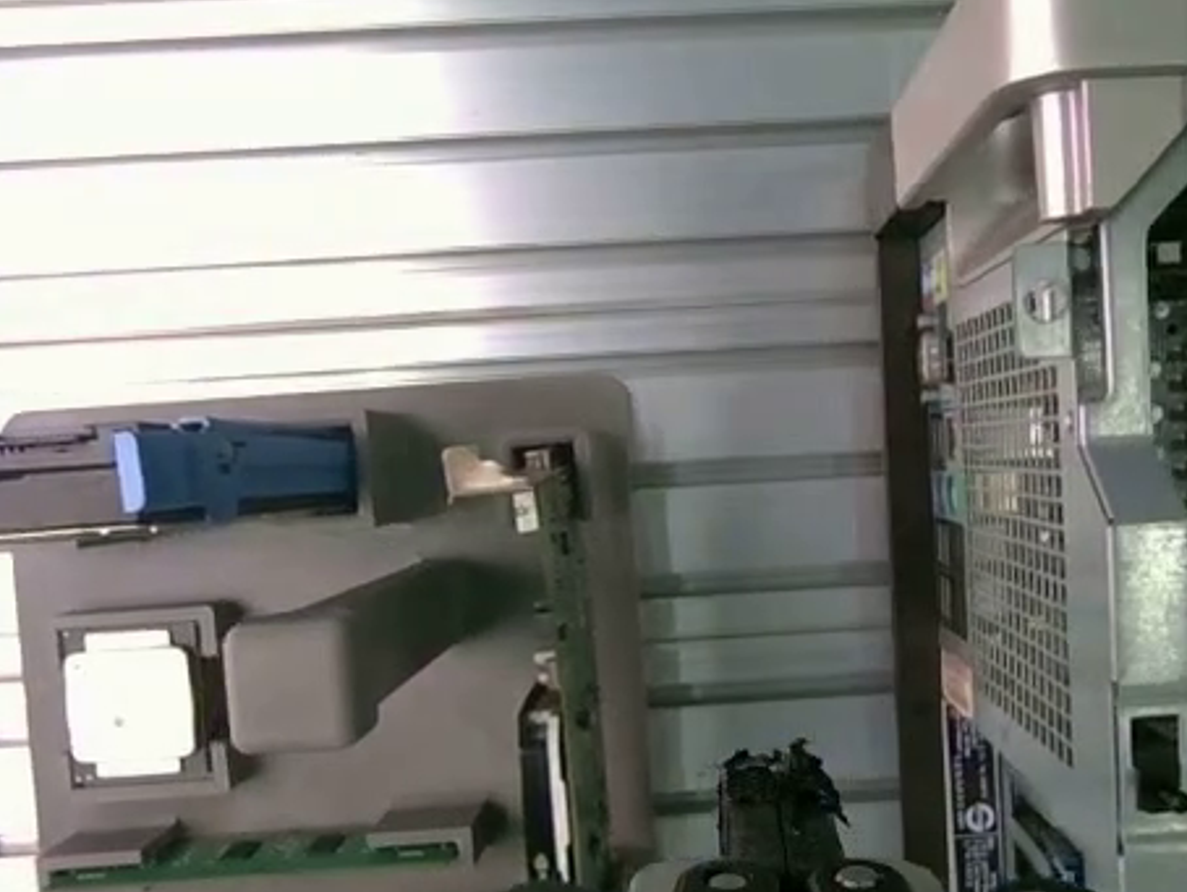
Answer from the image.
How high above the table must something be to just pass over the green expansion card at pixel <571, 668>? The top of the green expansion card at pixel <571, 668> is 77 millimetres above the table.
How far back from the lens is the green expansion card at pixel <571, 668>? Measured from the camera, the green expansion card at pixel <571, 668> is 298 millimetres away.
